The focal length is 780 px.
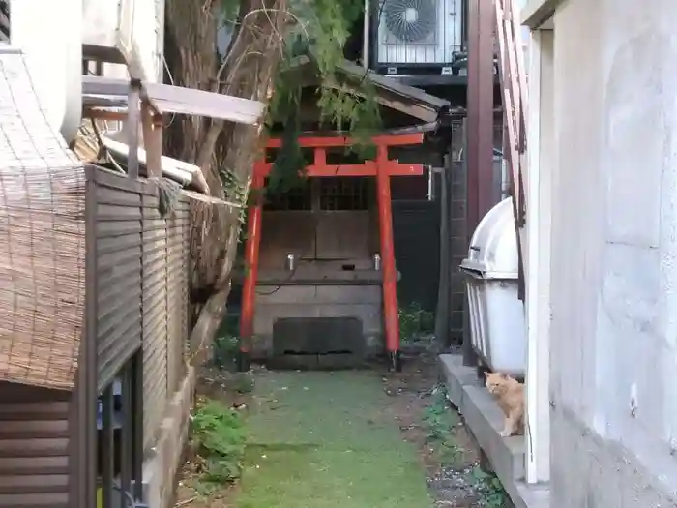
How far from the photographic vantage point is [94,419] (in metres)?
2.70

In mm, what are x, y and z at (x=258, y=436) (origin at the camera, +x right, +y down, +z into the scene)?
(-871, 1996, 8477)

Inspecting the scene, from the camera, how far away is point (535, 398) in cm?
496

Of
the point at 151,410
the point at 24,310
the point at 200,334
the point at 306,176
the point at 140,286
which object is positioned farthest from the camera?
the point at 306,176

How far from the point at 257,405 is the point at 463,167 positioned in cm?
539

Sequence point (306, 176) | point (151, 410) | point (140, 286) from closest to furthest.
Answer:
point (140, 286) → point (151, 410) → point (306, 176)

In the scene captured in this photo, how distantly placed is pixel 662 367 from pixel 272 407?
24.3ft

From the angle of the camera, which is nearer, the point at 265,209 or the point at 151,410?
the point at 151,410

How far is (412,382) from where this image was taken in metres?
11.1

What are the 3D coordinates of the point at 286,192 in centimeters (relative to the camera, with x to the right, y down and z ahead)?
(-85, -102, 1280)

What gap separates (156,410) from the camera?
5590 mm

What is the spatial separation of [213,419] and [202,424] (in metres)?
0.21

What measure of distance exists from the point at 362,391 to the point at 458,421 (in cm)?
223

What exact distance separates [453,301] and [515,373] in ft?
16.6

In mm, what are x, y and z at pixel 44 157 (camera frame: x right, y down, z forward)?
(-1000, -330, 2645)

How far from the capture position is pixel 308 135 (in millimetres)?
11867

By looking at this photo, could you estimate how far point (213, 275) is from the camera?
8672 millimetres

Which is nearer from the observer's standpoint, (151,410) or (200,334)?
(151,410)

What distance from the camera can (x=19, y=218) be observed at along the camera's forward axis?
92.7 inches

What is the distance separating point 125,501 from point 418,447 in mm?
4590

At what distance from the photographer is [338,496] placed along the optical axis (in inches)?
267

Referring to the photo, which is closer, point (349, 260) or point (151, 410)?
point (151, 410)

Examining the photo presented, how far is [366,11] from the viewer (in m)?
10.9
